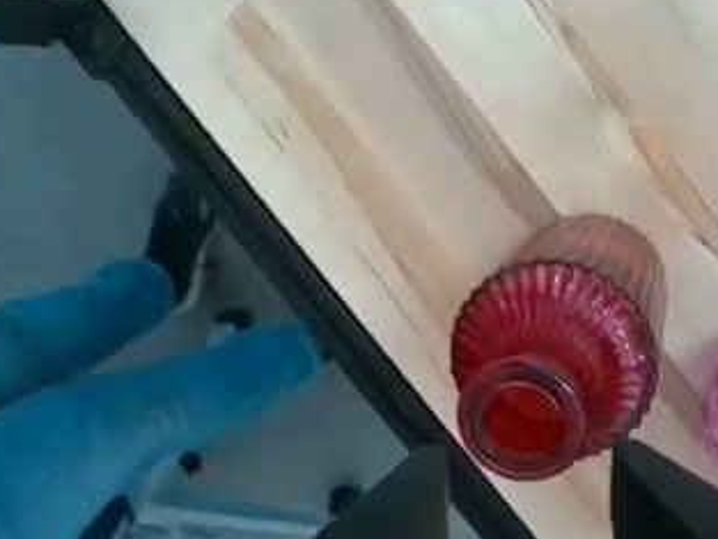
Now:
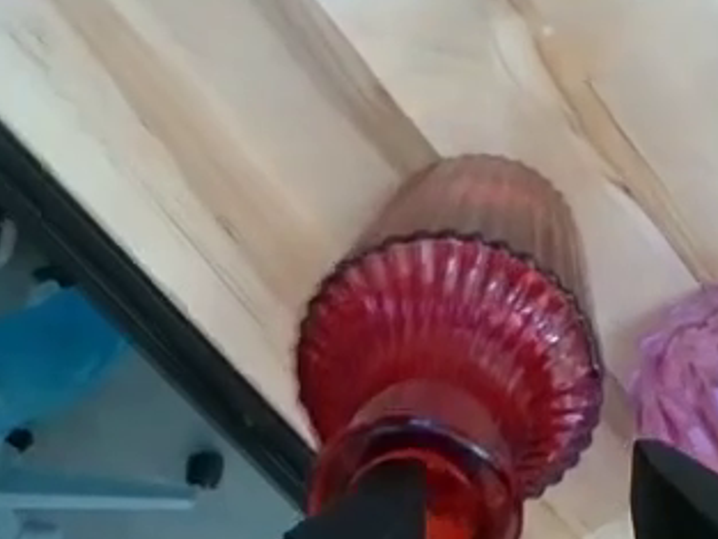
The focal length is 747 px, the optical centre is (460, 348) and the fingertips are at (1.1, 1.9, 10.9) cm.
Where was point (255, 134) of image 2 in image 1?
[427, 199]
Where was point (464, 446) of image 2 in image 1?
[558, 382]
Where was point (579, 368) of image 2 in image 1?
[639, 355]
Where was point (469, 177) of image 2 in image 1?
[579, 228]
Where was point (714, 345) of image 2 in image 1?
out of view
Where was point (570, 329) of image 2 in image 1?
[633, 327]
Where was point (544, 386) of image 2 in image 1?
[615, 365]
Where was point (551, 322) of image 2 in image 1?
[621, 321]
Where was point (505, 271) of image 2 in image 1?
[592, 286]
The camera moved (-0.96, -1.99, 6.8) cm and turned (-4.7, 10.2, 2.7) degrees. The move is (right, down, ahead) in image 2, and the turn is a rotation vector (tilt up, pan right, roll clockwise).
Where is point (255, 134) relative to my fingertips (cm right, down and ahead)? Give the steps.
Match in image 1: (427, 199)
Lens distortion: small
With the camera's turn undone = (427, 199) rotated by (4.7, -10.2, -2.7) degrees = (280, 134)
Shift in x = 280 - 255 = 25 px
Pixels from centre = 280 - 460 = -180 px
Depth = (focal length * move right - pixels from centre * move ahead) / shift = (747 * (-0.96) - (-180) * 6.8) / 25 = (-717.12 - (-1224)) / 25 = 506.88 / 25 = 20.3 cm
Right of the camera = (x - centre x) * depth / focal length = (255 - 460) * 20.3 / 747 = -5.6 cm
Down from the camera = (y - centre y) * depth / focal length = (134 - 348) * 20.3 / 747 = -5.8 cm
Offset = (right, down, depth) - fingertips = (-5.6, -5.8, 20.3) - (1.1, 1.9, 10.9) = (-6.7, -7.7, 9.4) cm
Would the fingertips close on that exact spot? no
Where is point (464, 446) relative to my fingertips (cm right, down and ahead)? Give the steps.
Match in image 1: (558, 382)
Lens distortion: small
With the camera's turn undone = (558, 382) rotated by (4.7, -10.2, -2.7) degrees = (424, 319)
Shift in y = 319 - 446 = -127 px
Pixels from centre = 319 - 348 = -29 px
Depth = (focal length * move down - pixels from centre * move ahead) / shift = (747 * (-1.99) - (-29) * 6.8) / (-127) = (-1486.53 - (-197.2)) / (-127) = -1289.33 / (-127) = 10.2 cm
Right of the camera = (x - centre x) * depth / focal length = (464 - 460) * 10.2 / 747 = 0.1 cm
Down from the camera = (y - centre y) * depth / focal length = (446 - 348) * 10.2 / 747 = 1.3 cm
Offset = (right, down, depth) - fingertips = (0.1, 1.3, 10.2) - (1.1, 1.9, 10.9) = (-1.0, -0.6, -0.7) cm
Would the fingertips close on that exact spot? yes
